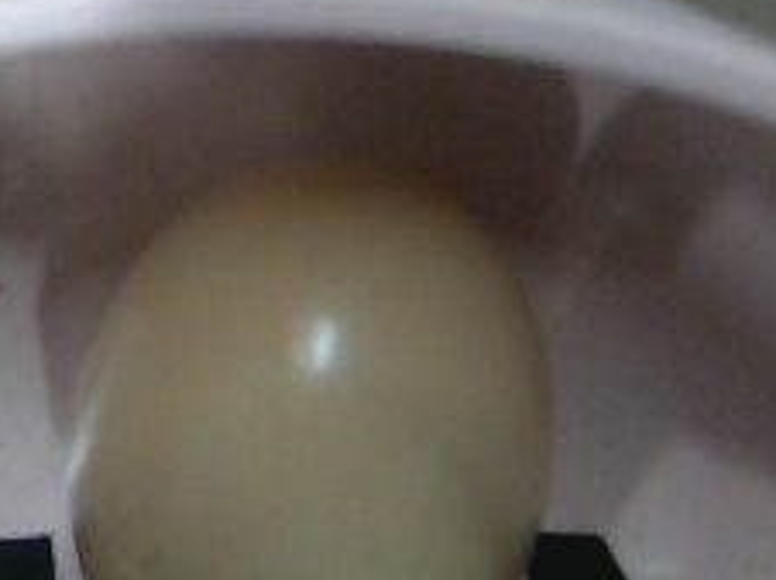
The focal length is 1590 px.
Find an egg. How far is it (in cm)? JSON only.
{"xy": [310, 444], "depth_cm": 12.7}
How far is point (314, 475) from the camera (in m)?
0.128
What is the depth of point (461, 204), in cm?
14.3
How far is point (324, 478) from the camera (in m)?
0.128
